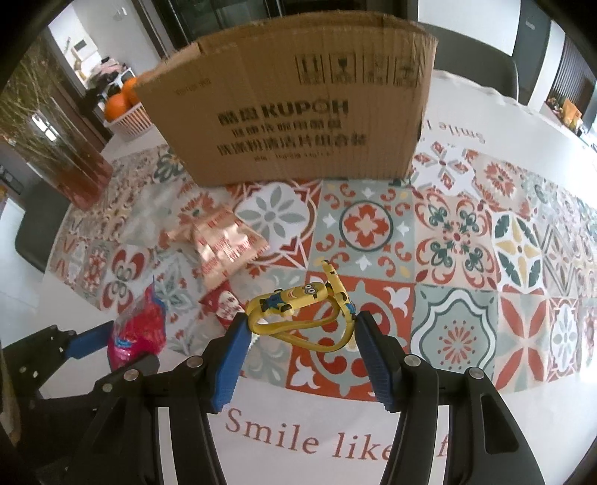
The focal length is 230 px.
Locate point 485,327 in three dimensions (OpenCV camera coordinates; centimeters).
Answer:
(16.3, 6.3, 15.0)

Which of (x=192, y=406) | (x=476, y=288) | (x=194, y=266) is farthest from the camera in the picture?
(x=194, y=266)

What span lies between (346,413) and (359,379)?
30mm

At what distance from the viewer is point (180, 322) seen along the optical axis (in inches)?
7.71

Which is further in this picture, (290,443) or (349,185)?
(349,185)

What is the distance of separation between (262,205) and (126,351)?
7.19 inches

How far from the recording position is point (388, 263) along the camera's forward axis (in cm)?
18.7

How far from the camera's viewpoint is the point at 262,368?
0.171 metres

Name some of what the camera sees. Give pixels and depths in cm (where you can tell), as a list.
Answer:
- small red pack [224, 306]: 17.6 cm
- box [299, 112]: 15.0 cm
- yellow strap [302, 310]
- gold pack [220, 246]: 18.9 cm

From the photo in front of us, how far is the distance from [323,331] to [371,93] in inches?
7.20

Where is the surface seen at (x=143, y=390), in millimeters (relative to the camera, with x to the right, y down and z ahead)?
(-56, 47, 56)

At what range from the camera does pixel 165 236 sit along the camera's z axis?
0.238 m

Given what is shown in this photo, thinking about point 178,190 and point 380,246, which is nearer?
point 380,246

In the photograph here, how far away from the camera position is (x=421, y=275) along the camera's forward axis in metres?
0.179

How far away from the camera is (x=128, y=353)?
107 millimetres

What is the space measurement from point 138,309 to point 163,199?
197mm

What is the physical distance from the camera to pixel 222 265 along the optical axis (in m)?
0.190

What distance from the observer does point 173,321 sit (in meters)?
0.197
